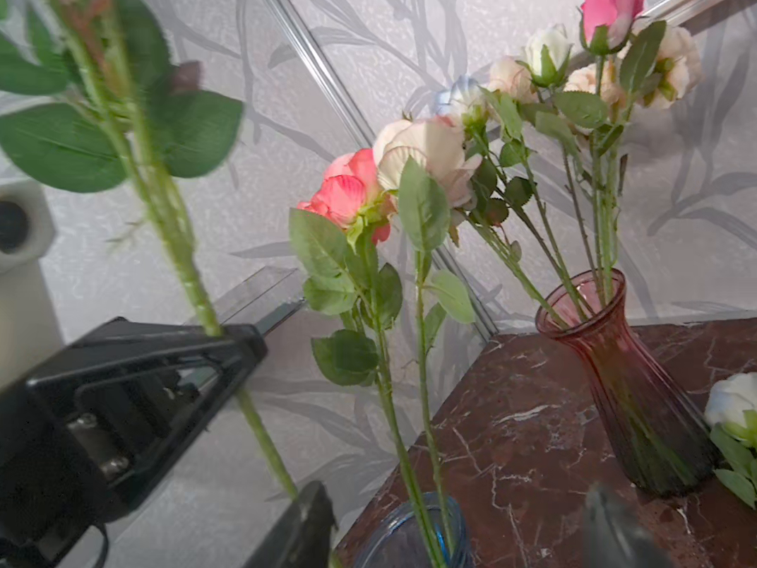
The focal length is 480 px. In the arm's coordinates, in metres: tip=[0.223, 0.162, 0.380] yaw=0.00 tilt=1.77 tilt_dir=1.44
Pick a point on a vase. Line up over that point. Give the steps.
Vase: pixel (653, 422)
Spot straight below the gripper: below the image
Error right in the image ≈ 0.060 m
Error up in the image ≈ 0.339 m
Image right, in the arm's axes = (cos(yaw), sin(yaw)) = (cos(0.00), sin(0.00)) = (1.000, 0.000)
Image up, in the arm's axes = (-sin(yaw), cos(yaw)) = (0.000, 1.000)
Move = error right × image right + error up × image up = 0.060 × (1.000, 0.000) + 0.339 × (0.000, 1.000) = (0.060, 0.339) m
Goal = tip + move = (0.223, 0.162) + (0.060, 0.339) = (0.283, 0.501) m
Length of the move = √(0.060² + 0.339²) = 0.344 m
Already lined up (within 0.02 m)? 0.344 ≥ 0.02, so no
